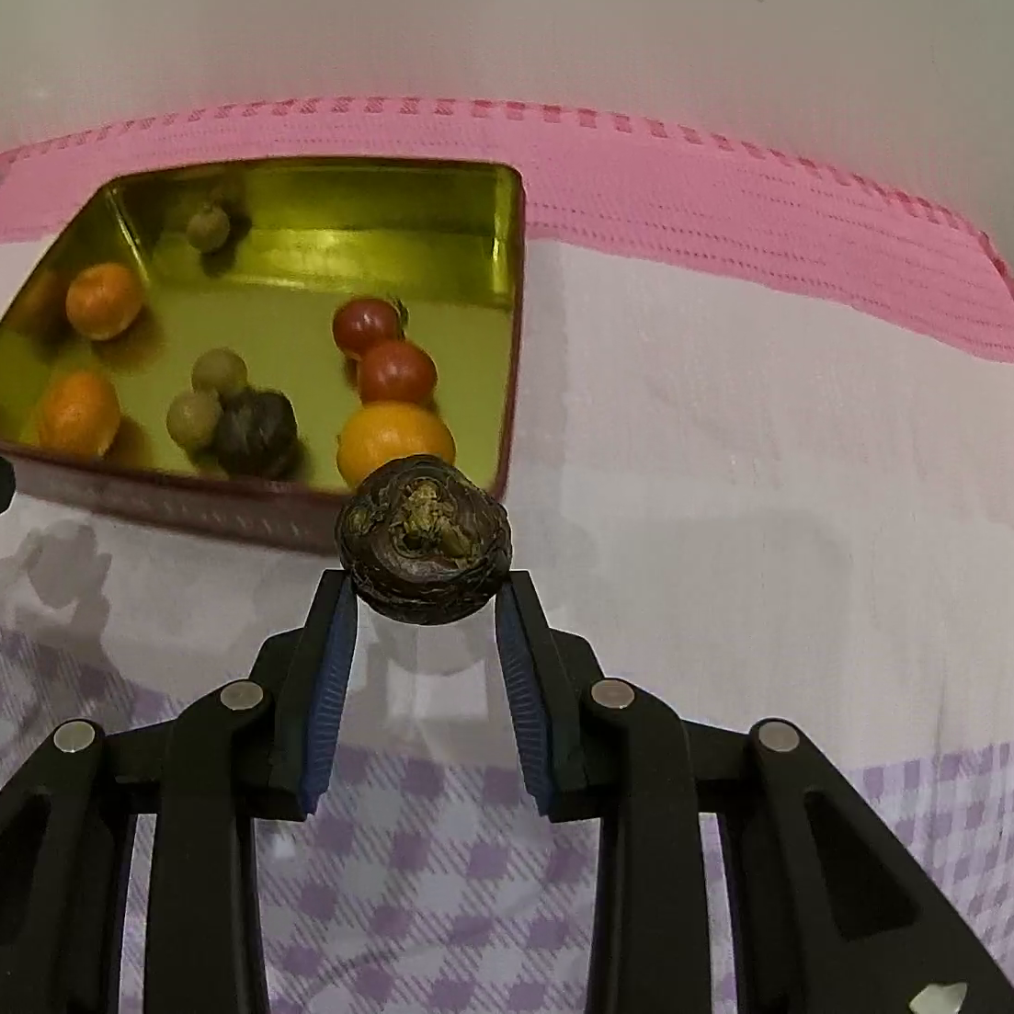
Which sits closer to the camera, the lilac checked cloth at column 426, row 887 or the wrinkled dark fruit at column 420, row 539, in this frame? the wrinkled dark fruit
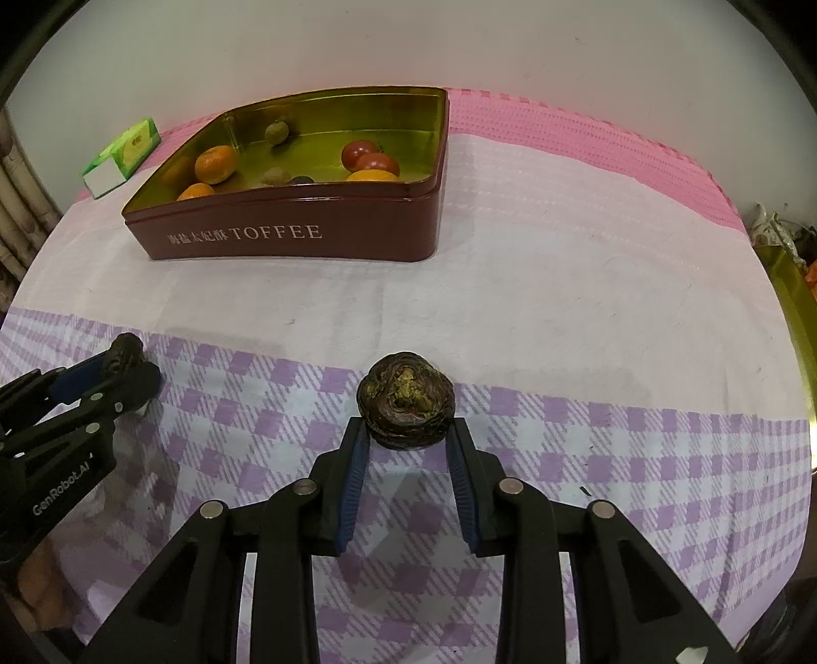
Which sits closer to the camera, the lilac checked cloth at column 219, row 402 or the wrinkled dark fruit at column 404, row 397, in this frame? the wrinkled dark fruit
